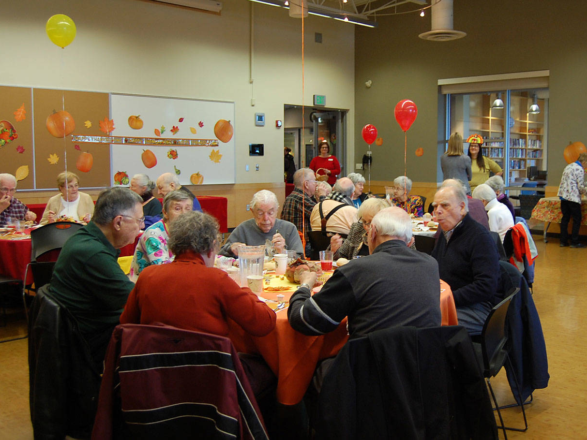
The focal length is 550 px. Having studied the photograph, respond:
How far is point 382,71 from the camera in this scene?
39.5ft

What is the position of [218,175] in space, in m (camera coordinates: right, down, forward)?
(-1.41, -0.84, 10.36)

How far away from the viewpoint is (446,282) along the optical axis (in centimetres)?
320

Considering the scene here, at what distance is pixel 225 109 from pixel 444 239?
762 cm

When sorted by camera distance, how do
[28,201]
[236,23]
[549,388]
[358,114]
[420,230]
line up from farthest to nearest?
[358,114]
[236,23]
[28,201]
[420,230]
[549,388]

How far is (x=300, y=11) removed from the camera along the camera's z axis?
9.52 m

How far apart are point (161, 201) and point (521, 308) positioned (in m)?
4.57

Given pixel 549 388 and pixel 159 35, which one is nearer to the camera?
pixel 549 388

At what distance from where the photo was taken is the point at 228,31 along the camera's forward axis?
406 inches

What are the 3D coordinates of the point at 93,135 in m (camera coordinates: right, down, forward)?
(-3.21, -1.36, 8.73)

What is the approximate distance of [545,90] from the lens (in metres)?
10.3

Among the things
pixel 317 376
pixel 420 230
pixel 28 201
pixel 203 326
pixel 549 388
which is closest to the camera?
pixel 203 326

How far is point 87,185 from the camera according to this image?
344 inches

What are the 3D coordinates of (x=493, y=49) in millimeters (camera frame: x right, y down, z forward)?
(3835, -3265, 10465)

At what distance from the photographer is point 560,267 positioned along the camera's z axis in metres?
7.43

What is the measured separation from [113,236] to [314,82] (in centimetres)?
964

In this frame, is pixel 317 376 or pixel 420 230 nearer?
pixel 317 376

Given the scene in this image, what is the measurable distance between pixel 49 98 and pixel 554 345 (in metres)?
7.55

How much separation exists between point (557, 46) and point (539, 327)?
833 centimetres

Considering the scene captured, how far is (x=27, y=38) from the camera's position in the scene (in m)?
8.08

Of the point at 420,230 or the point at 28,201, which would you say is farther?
the point at 28,201

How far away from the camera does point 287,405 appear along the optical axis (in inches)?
94.3

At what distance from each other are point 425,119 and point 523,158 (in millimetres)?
2409
